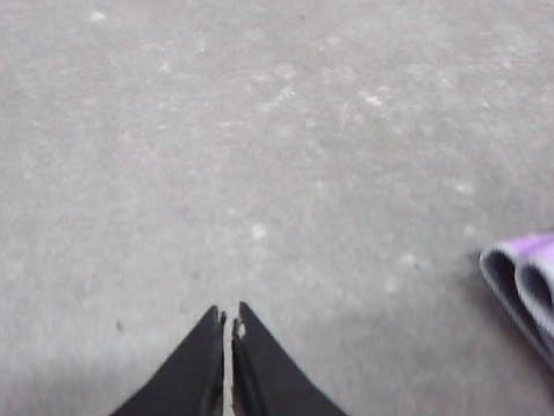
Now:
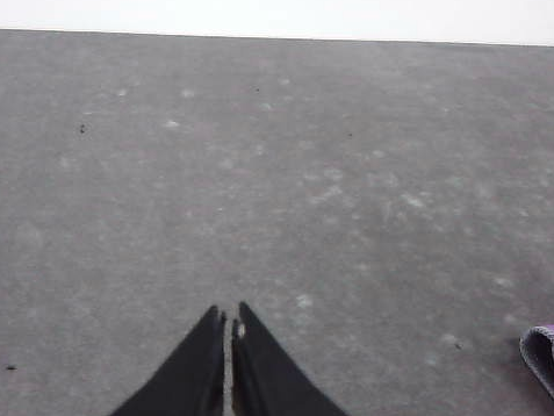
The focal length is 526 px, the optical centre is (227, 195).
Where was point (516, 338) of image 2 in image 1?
[476, 252]
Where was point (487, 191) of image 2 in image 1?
[448, 79]
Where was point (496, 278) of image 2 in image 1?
[456, 184]
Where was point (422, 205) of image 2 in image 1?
[380, 103]
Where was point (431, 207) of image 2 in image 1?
[390, 105]
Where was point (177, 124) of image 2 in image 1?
[103, 17]
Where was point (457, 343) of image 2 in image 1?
[416, 263]
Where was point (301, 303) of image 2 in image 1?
[256, 235]
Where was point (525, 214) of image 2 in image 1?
[486, 104]
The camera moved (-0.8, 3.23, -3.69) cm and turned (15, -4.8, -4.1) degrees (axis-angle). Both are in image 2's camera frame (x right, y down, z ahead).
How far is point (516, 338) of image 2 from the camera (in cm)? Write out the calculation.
Match in image 1: (476, 252)
Lens distortion: small
Corrected for the turn = (476, 252) rotated by (-15, 4.8, 4.1) degrees = (543, 427)
Parallax in y = 427 - 338 = 89 px
Pixels from centre = 427 - 195 = 232 px
Depth = (focal length * move down - pixels from centre * move ahead) / parallax = (526 * 3.23 - 232 * (-3.69)) / 89 = (1698.98 - (-856.08)) / 89 = 2555.06 / 89 = 28.7 cm
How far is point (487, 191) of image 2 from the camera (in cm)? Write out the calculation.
Match in image 1: (448, 79)
Lens distortion: small
Corrected for the turn = (448, 79) rotated by (-15, 4.8, 4.1) degrees = (500, 235)
Parallax in y = 235 - 191 = 44 px
Pixels from centre = 235 - 195 = 40 px
Depth = (focal length * move down - pixels from centre * move ahead) / parallax = (526 * 3.23 - 40 * (-3.69)) / 44 = (1698.98 - (-147.6)) / 44 = 1846.58 / 44 = 42.0 cm
